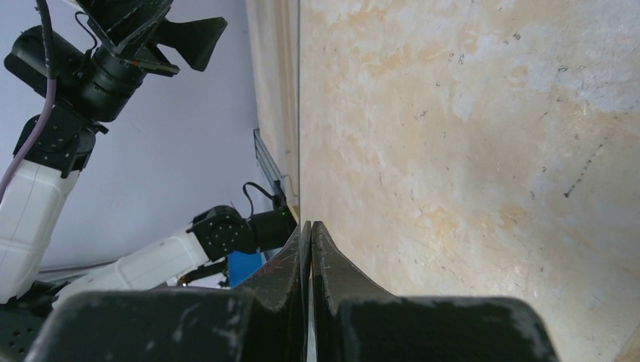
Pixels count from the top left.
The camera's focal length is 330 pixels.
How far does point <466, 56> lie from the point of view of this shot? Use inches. 5.7
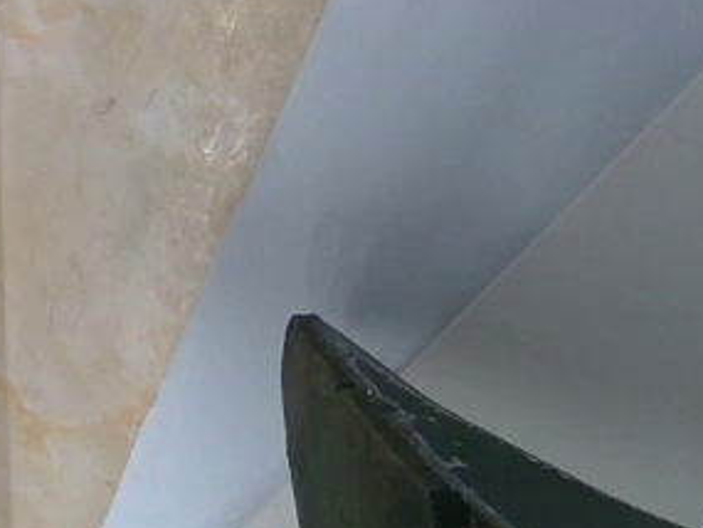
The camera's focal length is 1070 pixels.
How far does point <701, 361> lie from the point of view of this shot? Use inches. 5.5
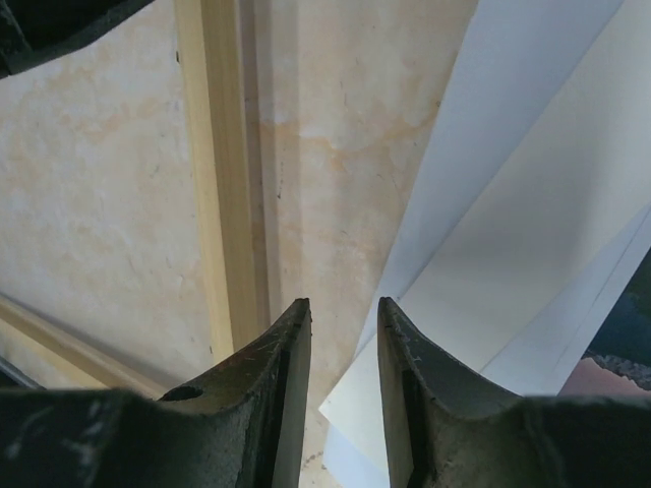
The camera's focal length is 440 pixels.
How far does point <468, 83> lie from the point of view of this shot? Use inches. 5.3
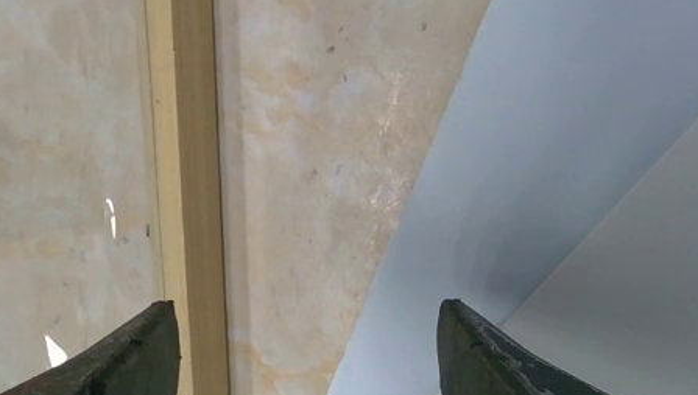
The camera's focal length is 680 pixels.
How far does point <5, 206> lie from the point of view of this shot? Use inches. 10.9
